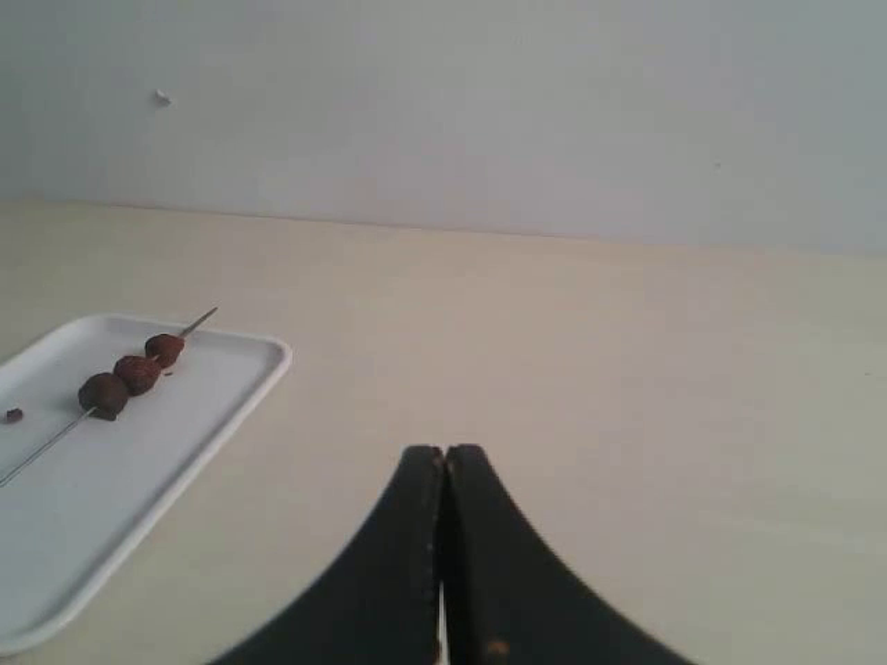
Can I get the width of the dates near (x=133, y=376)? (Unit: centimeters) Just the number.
2.4
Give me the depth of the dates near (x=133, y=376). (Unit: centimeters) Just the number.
45.7
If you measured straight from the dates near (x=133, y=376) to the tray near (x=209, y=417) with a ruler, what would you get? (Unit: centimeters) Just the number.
6.2
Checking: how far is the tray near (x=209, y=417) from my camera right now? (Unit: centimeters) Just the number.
44.3
